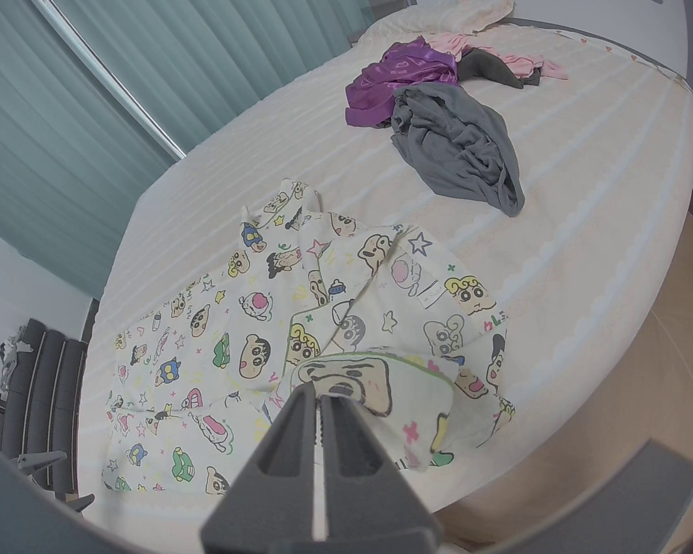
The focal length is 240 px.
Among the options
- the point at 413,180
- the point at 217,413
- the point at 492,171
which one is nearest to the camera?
the point at 217,413

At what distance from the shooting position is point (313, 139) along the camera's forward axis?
0.49 metres

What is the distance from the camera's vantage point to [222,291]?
33.0cm

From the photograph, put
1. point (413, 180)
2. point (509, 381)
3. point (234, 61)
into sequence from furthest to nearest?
point (234, 61) > point (413, 180) > point (509, 381)

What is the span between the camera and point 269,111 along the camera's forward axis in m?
0.78

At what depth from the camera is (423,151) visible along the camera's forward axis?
0.31 m

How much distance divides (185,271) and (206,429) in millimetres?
318

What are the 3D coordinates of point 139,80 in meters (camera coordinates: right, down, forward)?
(-1.118, -1.099, 0.749)

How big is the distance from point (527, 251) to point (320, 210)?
0.910ft

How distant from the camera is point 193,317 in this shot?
329mm

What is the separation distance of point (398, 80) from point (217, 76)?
1.33 m

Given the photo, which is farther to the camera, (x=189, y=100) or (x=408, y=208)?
(x=189, y=100)

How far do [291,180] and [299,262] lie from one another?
18.8cm

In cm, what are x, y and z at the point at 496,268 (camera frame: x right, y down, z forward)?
(15.2, -0.7, 22.4)

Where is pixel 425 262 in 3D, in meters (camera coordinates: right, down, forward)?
(0.083, -0.015, 0.248)

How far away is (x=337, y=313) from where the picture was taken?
247 millimetres

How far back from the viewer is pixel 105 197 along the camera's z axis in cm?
108.5

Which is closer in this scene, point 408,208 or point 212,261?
point 408,208

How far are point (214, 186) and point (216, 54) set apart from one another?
3.677 ft

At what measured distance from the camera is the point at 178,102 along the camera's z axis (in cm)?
96.4

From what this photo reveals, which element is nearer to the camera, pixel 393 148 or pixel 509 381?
pixel 509 381

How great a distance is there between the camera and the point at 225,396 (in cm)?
24.0

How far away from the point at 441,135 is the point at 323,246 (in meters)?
0.24
